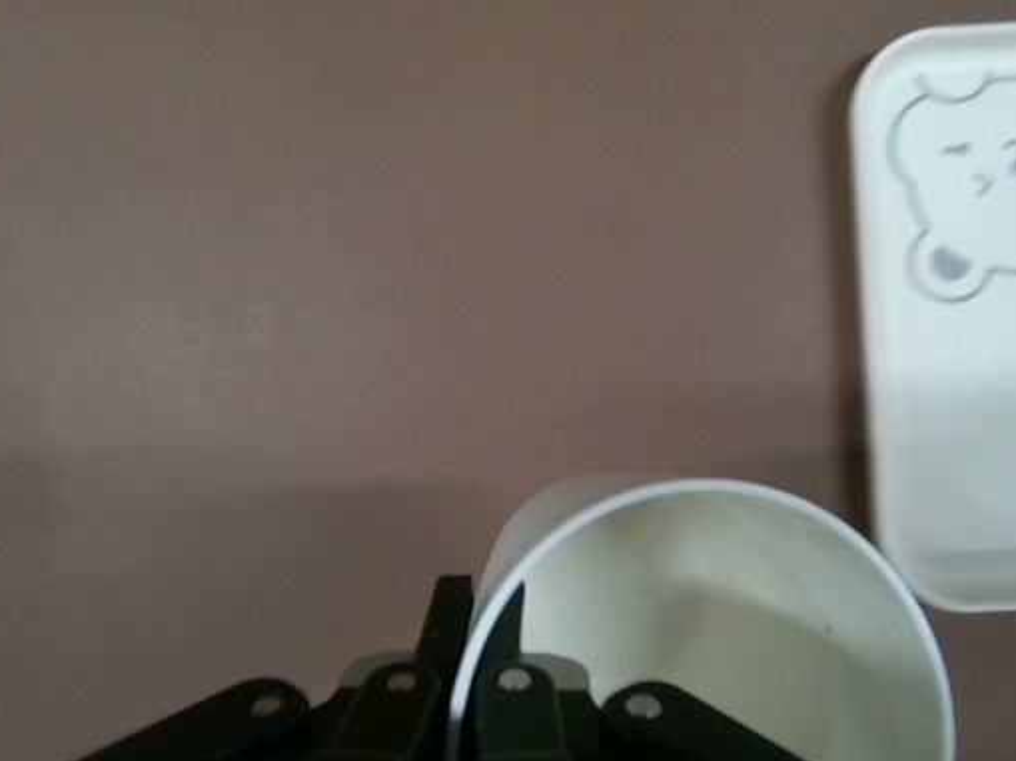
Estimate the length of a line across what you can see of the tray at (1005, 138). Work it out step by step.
Physical size ≈ 22.2 cm
Opposite edges: (1004, 24), (1004, 608)
Size in pixels = 608 - 24 = 584 px
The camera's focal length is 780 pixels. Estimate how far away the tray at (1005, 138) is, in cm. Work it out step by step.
Depth = focal length · physical size / size in pixels = 780 · 22.2 / 584 = 29.7 cm
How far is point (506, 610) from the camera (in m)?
0.15
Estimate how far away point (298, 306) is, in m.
0.32
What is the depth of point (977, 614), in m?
0.30
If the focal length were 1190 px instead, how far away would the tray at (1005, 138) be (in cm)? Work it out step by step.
Depth = focal length · physical size / size in pixels = 1190 · 22.2 / 584 = 45.2 cm
